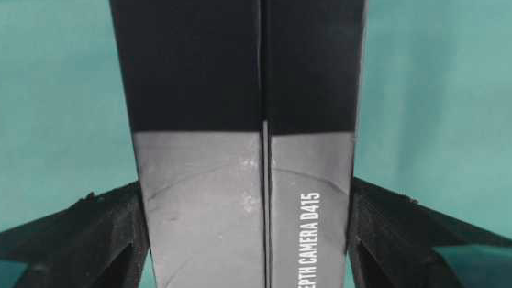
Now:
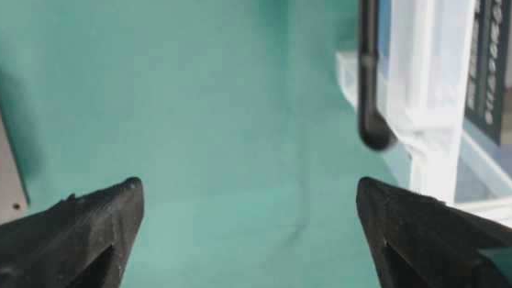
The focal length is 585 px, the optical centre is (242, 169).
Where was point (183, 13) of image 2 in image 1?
out of view
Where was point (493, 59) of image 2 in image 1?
out of view
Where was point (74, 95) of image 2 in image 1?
out of view
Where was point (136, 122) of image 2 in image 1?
out of view
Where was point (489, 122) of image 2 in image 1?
out of view
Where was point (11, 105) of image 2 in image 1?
out of view
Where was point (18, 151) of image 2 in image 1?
out of view
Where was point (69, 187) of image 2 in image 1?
out of view
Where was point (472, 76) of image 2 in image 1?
out of view
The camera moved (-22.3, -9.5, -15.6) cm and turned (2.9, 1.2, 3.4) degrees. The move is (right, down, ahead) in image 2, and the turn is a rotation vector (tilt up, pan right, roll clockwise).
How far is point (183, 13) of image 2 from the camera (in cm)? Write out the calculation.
Same point in image 1: out of view, so can't triangulate
Estimated depth: about 35.2 cm
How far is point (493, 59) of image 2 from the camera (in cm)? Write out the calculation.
Same point in image 1: out of view, so can't triangulate
Estimated depth: about 27.5 cm
